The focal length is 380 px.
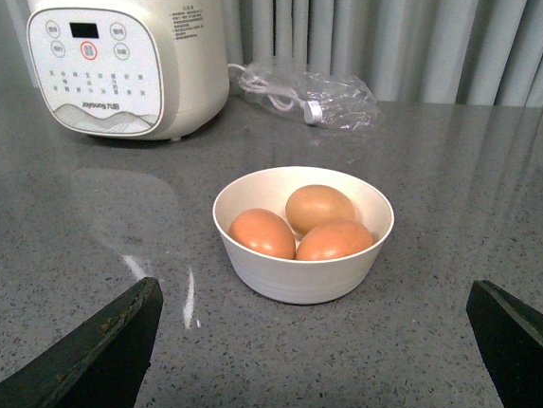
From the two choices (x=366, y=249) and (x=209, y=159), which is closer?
(x=366, y=249)

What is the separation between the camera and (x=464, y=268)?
0.874ft

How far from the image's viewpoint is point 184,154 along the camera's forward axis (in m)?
0.443

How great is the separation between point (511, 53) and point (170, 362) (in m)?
0.679

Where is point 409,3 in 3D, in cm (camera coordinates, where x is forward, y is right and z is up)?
(57.1, 21.2, 30.7)

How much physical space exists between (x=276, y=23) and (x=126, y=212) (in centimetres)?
42.8

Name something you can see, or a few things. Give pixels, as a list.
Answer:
- bowl [302, 231]

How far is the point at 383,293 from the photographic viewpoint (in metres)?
0.245

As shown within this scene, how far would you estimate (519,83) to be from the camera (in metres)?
0.612

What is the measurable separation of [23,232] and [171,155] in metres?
0.178

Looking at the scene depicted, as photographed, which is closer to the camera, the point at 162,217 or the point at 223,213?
the point at 223,213

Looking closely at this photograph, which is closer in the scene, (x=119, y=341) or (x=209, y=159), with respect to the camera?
(x=119, y=341)

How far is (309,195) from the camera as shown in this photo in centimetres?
27.4

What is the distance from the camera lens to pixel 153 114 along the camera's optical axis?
16.25 inches

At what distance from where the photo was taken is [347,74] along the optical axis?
634 millimetres

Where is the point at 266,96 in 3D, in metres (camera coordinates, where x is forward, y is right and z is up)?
(0.603, -0.008, 0.172)

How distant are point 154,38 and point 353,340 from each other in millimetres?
335

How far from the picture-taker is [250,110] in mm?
590
